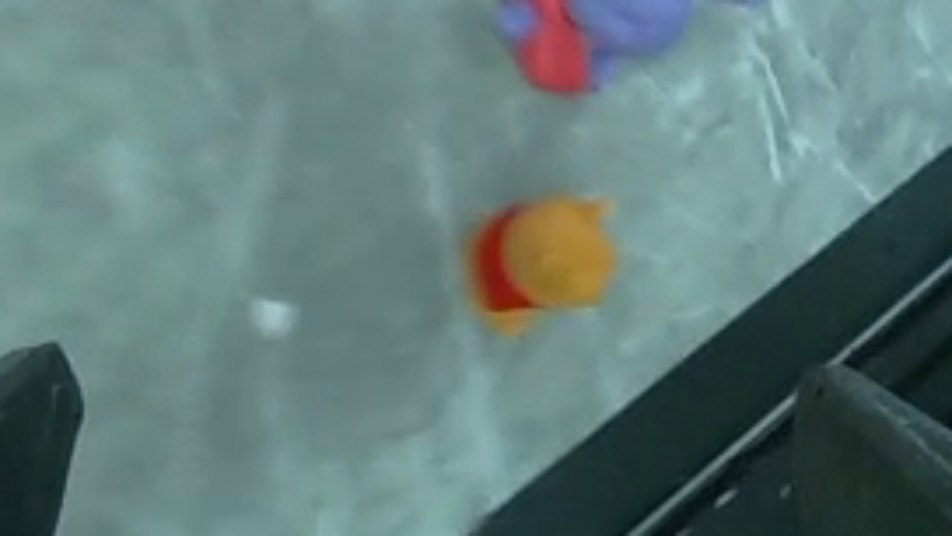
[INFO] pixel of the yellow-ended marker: no yellow-ended marker visible
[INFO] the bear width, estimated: 1 inch
